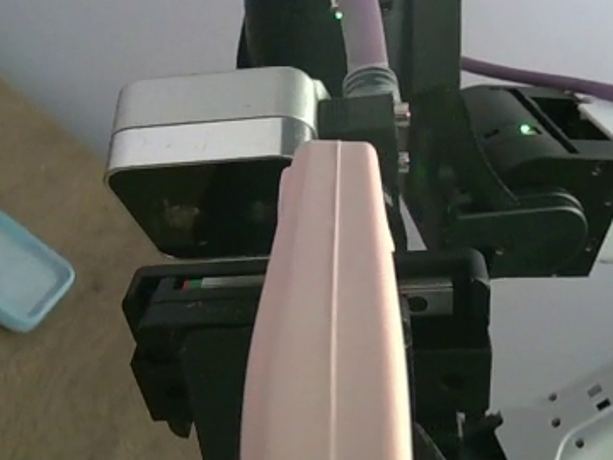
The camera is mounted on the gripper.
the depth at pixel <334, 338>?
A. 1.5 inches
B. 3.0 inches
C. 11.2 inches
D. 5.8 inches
B. 3.0 inches
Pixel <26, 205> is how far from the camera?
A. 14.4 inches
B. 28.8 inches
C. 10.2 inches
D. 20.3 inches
D. 20.3 inches
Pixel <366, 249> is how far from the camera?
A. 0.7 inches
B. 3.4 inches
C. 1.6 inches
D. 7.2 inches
B. 3.4 inches
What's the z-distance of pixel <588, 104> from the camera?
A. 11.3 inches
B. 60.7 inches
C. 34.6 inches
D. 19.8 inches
A. 11.3 inches
